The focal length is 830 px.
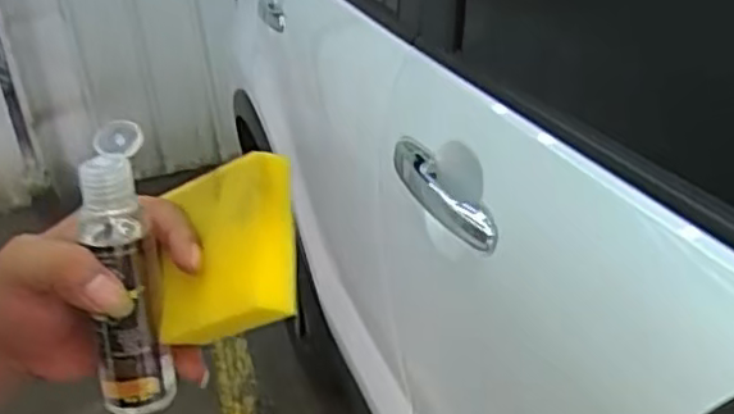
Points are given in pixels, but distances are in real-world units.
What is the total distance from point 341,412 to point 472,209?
48.38 inches

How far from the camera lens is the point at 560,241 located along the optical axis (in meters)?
1.205

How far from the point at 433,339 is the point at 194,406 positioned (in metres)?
0.820

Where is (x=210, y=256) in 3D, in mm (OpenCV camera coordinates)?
(-74, 24, 391)

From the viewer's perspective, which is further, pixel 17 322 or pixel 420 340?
pixel 420 340

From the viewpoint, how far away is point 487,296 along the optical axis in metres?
1.398

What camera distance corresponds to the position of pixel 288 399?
6.647 feet

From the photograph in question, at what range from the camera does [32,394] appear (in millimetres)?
1966

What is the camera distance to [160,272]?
402mm

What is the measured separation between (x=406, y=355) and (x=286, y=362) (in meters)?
0.640

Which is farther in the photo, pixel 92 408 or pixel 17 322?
pixel 92 408

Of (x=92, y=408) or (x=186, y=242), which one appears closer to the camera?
(x=186, y=242)

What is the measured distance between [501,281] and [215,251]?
3.337ft

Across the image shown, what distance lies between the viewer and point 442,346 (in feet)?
4.756

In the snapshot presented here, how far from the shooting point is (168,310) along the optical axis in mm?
404

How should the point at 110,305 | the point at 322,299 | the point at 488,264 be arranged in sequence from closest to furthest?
the point at 110,305, the point at 488,264, the point at 322,299

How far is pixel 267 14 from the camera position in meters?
1.578

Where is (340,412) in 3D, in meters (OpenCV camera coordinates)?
(-0.062, 0.477, 1.923)

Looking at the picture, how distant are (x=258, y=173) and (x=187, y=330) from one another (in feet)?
0.281

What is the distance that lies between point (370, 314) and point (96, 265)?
133.5 cm

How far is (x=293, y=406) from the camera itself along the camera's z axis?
201.5 centimetres

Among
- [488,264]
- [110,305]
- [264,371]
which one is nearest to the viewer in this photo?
[110,305]

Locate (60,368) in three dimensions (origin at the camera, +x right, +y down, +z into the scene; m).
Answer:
(-0.155, 0.082, 0.421)
